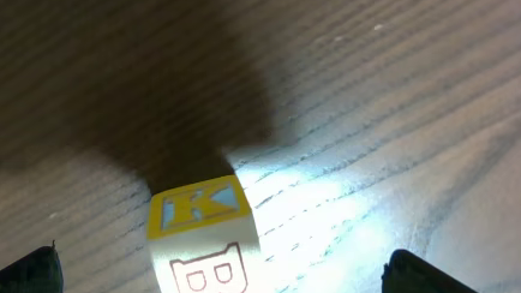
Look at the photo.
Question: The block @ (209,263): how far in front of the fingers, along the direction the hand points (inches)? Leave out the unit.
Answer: 0.3

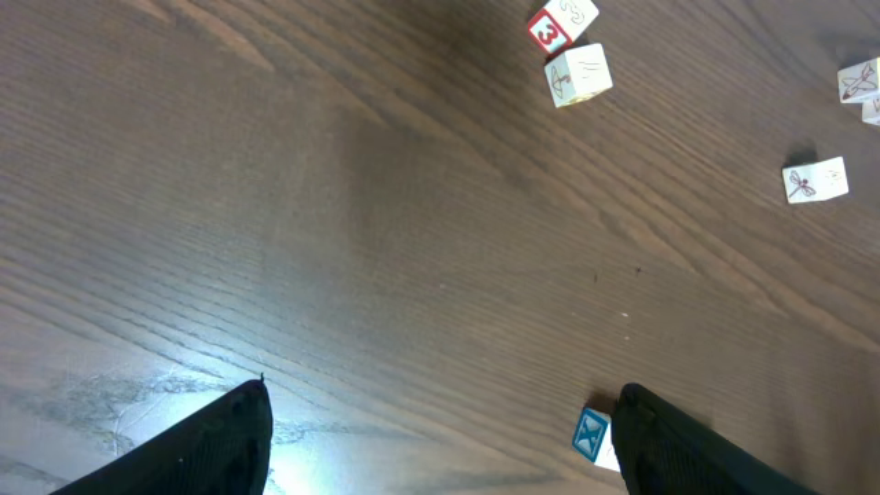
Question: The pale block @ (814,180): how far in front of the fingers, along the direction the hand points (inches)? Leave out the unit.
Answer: 10.6

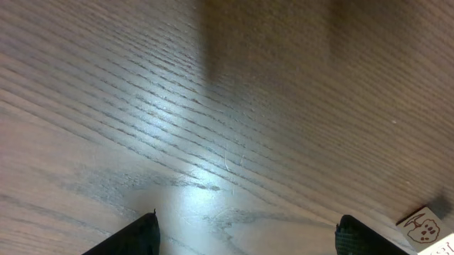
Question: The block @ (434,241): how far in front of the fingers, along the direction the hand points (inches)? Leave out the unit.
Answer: 2.5

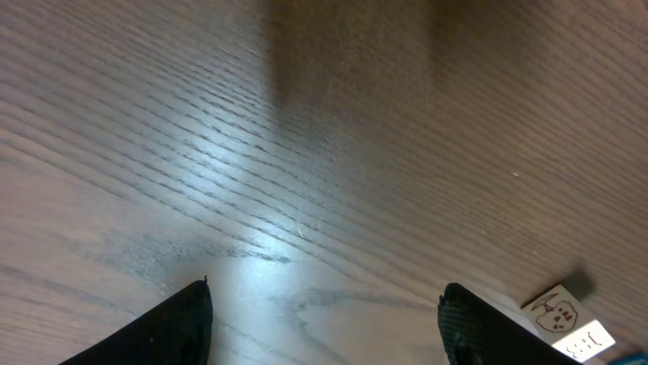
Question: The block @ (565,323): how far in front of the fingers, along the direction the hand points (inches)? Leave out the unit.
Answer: 2.6

